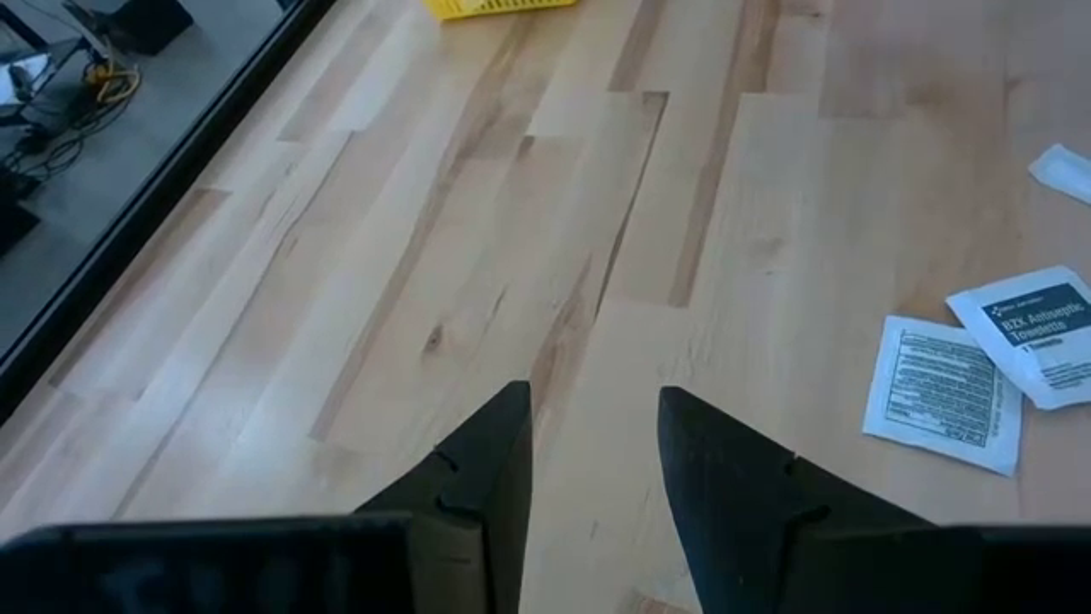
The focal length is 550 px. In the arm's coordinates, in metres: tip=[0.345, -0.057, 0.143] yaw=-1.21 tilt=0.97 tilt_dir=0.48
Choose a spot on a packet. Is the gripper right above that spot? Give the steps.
Packet: at (1025, 314)
Where the gripper would land: (640, 553)
Offset right in the image ≈ 0.166 m
Offset up in the image ≈ 0.081 m
Image right, in the arm's axes = (cos(yaw), sin(yaw)) = (cos(-1.21), sin(-1.21)) = (0.353, -0.936)
Image up, in the arm's axes = (-sin(yaw), cos(yaw)) = (0.936, 0.353)
Move = offset right × image right + offset up × image up = 0.166 × (0.353, -0.936) + 0.081 × (0.936, 0.353) = (0.134, -0.127) m
Goal = tip + move = (0.345, -0.057) + (0.134, -0.127) = (0.479, -0.184) m
Distance to move = √(0.134² + (-0.127)²) = 0.185 m
Lined up (within 0.02 m)? 0.185 ≥ 0.02, so no
